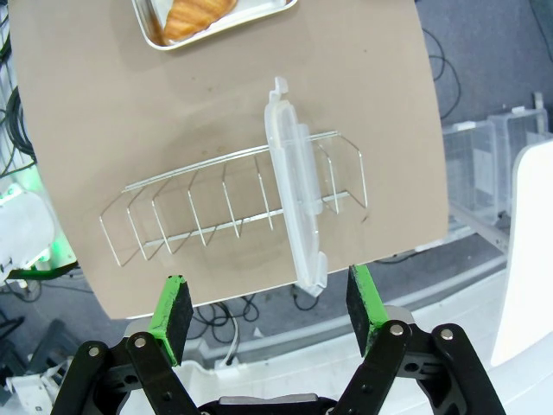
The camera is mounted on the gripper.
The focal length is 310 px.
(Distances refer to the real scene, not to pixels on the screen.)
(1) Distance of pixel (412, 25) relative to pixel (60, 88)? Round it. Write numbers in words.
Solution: Twenty inches.
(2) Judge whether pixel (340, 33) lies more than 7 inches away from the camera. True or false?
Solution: True.
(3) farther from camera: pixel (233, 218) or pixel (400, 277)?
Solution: Pixel (400, 277).
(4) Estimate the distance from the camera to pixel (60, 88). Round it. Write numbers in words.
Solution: Fourteen inches.
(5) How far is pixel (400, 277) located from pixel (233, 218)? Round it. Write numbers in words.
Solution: Fifty-four inches.
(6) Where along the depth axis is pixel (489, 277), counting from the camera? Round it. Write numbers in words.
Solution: Sixty-two inches.
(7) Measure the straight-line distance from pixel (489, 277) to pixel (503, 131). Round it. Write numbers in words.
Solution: Thirty-five inches.
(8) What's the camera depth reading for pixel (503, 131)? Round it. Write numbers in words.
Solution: Forty-seven inches.
